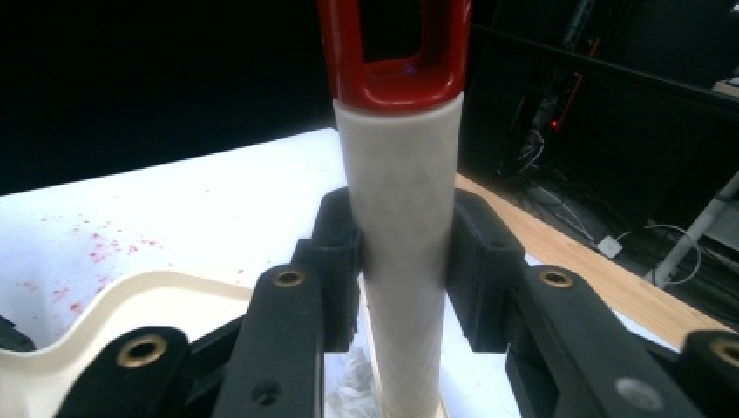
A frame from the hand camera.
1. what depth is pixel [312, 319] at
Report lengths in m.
About 0.061m
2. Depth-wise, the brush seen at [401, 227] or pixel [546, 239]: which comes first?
The brush seen at [401, 227]
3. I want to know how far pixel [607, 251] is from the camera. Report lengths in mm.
About 1465mm
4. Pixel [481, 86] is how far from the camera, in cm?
About 134.3cm
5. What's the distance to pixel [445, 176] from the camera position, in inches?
About 3.1in
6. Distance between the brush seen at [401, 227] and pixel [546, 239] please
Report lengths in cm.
About 38.2cm
